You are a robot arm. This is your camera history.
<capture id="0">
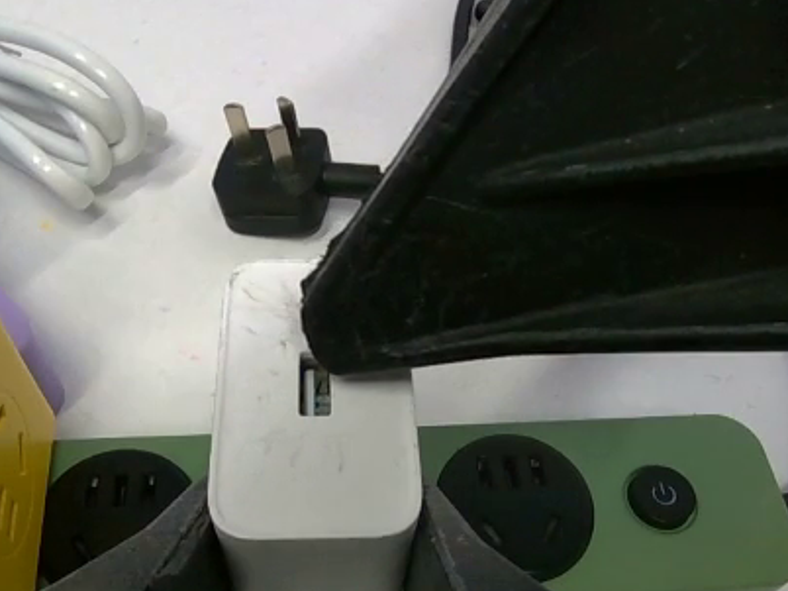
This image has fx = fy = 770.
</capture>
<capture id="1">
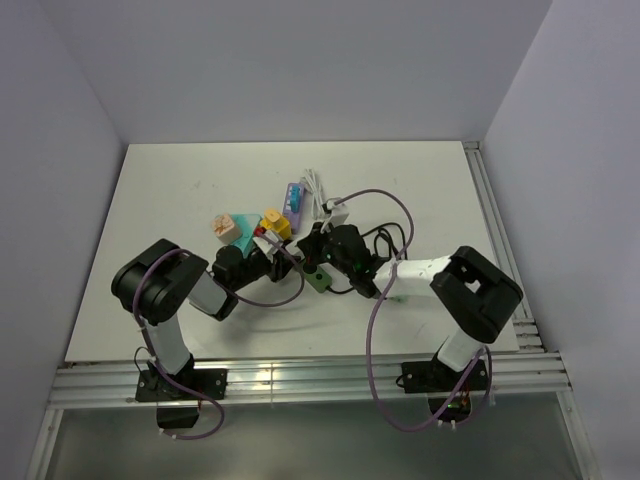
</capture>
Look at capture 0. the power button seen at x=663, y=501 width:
1.6 cm
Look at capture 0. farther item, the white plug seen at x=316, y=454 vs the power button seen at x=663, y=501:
The power button
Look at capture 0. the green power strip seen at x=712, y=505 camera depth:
17.9 cm
